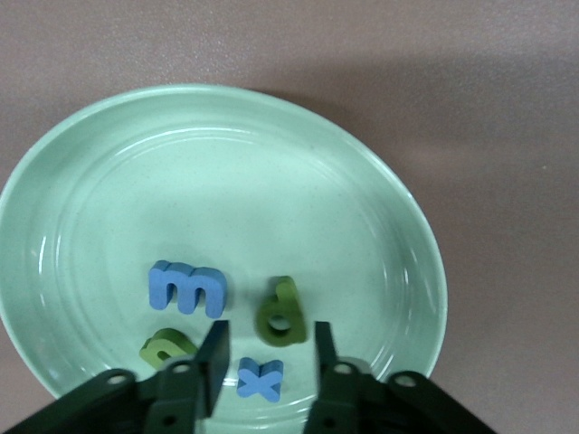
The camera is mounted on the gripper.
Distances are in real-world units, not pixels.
[request] So how far is the spot at column 497, row 221 from the spot at column 67, row 93? Tell me briefly.
[reply] 19.8 centimeters
[request] What's the straight distance from the spot at column 83, row 389 over to the spot at column 490, row 280? Tell me briefly.
[reply] Just about 17.4 centimeters.
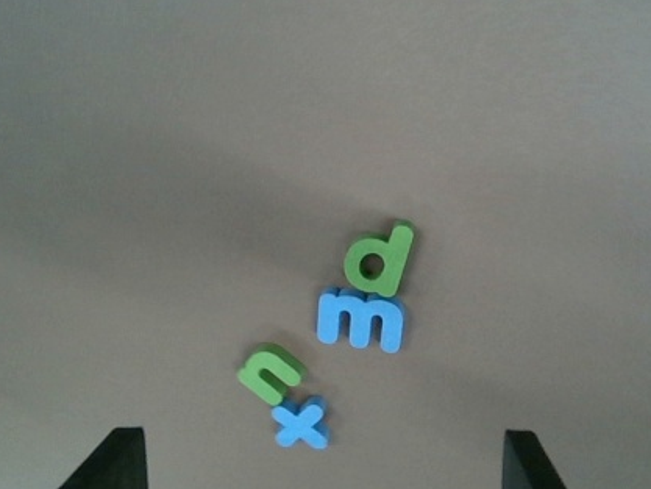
[request] So how far is the spot at column 380, row 75 from the spot at column 311, row 406? Tell me briefly.
[reply] 14.9 centimeters
[request] What's the straight distance from the spot at column 233, row 0 over to the spot at column 35, row 255? Tell me briefly.
[reply] Just about 15.1 centimeters.
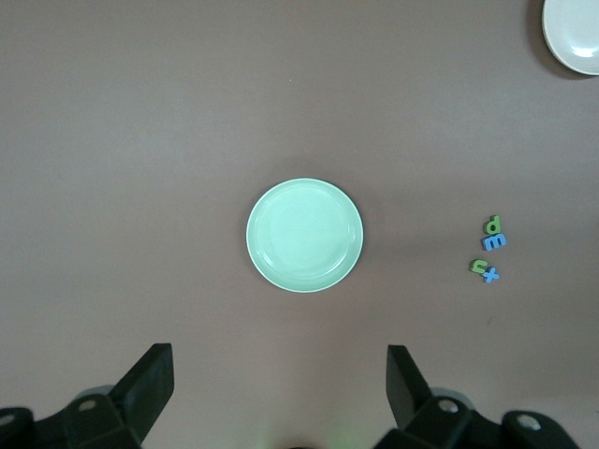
[request] So how far is the spot at column 299, row 222 from the spot at column 452, row 253? Tell me briefly.
[reply] 28.4 centimeters
[request] What's the straight distance from the spot at column 298, row 398 over to the spot at column 322, row 412? Tell me briefly.
[reply] Just about 5.6 centimeters.
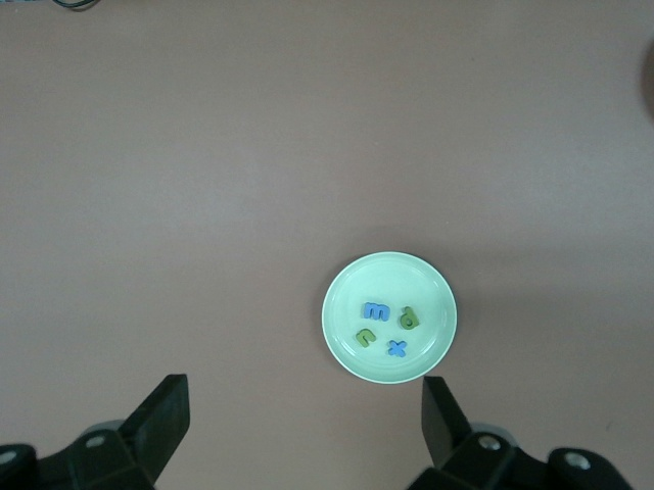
[request] So how far is the spot at column 225, row 36 from the spot at column 409, row 301? Tell me briefly.
[reply] 49.1 centimeters
[request] What's the straight distance from the spot at column 632, row 165 over to the spot at column 568, row 185? Tell me briefly.
[reply] Just about 9.7 centimeters.
